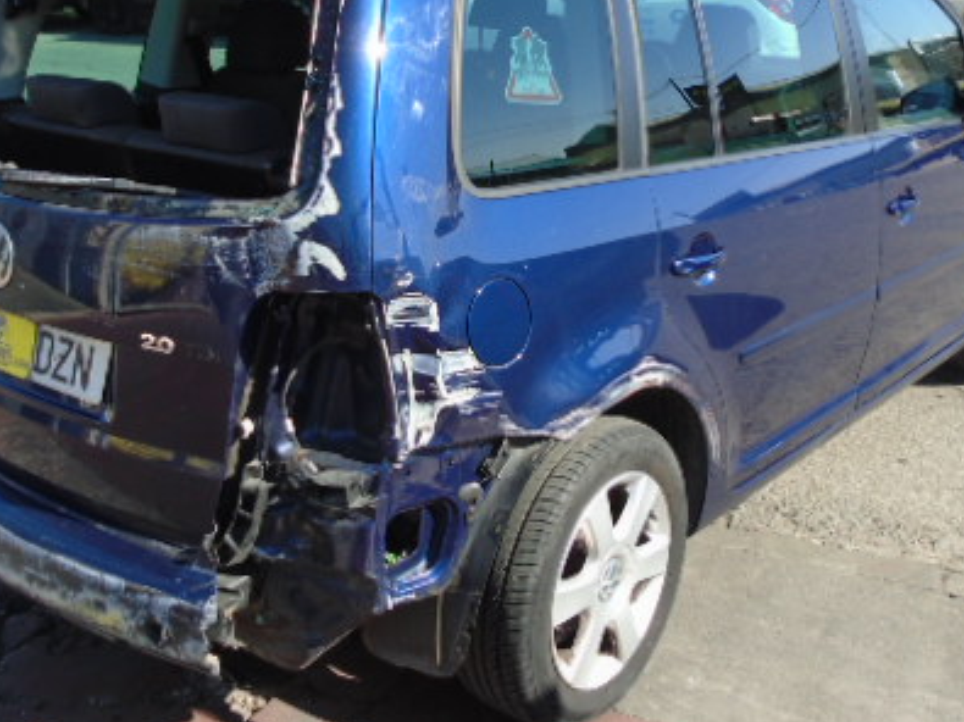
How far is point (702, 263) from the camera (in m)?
2.217
